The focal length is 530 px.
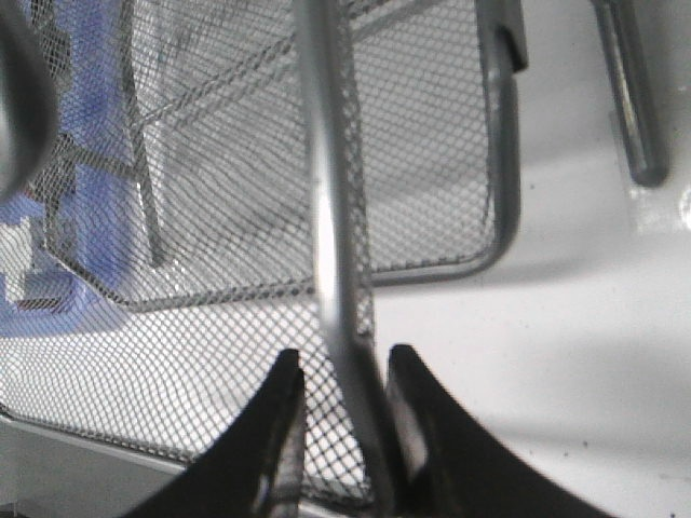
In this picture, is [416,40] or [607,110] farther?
[416,40]

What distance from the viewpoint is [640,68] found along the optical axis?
14.8cm

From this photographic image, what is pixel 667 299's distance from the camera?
152 mm

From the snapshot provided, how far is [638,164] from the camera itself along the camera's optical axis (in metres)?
0.15

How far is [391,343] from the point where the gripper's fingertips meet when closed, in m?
0.10

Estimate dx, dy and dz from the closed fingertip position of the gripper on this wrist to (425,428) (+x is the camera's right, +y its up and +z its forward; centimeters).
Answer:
(0.9, 0.5, -3.9)

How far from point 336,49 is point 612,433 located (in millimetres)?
138

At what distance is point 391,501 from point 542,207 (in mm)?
132

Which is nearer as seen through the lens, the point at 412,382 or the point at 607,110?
the point at 412,382

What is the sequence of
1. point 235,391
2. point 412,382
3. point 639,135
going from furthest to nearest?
point 235,391 > point 639,135 > point 412,382

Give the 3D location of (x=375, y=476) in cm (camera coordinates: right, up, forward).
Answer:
(0.5, -3.7, 8.7)

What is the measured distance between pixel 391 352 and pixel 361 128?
12.9 cm

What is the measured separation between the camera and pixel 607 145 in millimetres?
162

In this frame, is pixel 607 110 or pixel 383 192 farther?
pixel 383 192

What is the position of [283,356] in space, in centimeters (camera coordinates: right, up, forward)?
(-1.2, -2.2, 10.7)

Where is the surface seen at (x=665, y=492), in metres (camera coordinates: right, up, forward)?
(0.092, -0.070, 0.152)

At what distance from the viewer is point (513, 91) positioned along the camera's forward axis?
0.11m

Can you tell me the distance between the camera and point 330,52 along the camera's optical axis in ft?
0.33

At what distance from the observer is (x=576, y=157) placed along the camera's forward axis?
0.550ft

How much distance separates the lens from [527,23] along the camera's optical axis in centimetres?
17.8

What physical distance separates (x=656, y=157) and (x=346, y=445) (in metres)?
0.16

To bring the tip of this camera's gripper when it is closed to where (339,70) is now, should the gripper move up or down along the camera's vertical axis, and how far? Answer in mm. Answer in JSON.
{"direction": "up", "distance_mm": 65}

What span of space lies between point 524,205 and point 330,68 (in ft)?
0.34

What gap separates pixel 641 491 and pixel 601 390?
3.0 centimetres

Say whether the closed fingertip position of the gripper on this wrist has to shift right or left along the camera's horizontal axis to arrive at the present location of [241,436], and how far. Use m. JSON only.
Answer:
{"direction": "left", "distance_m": 0.018}

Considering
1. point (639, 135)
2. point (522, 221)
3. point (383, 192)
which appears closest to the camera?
point (639, 135)

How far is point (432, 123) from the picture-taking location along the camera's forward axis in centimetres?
19.7
